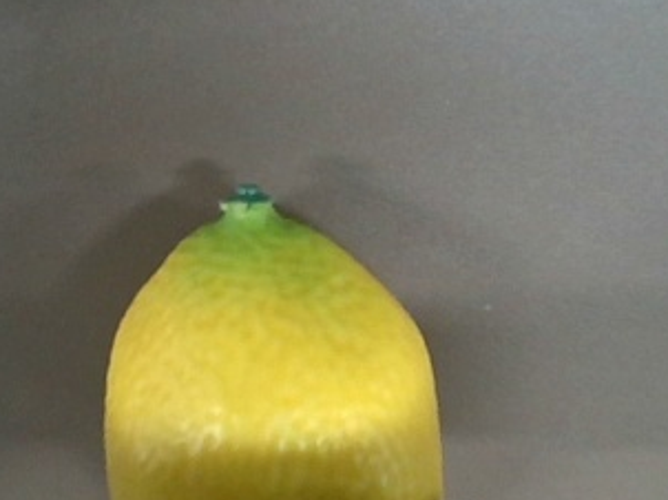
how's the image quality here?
it's a bit soft and grainy, with fairly dim lighting.

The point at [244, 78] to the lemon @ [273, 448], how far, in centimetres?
6.4 centimetres.

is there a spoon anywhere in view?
no, there's no spoon

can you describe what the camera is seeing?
a yellow fruit that looks like a lemon, possibly a fake one, sits against a plain grey-brown surface. its top is tinged green with a little dark green stem, and its lower end is cut off by the bottom of the photo.

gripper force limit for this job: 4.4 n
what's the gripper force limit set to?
the gripper force limit is 4.4 n.

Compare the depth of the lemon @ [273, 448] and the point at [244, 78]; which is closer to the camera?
The lemon @ [273, 448].

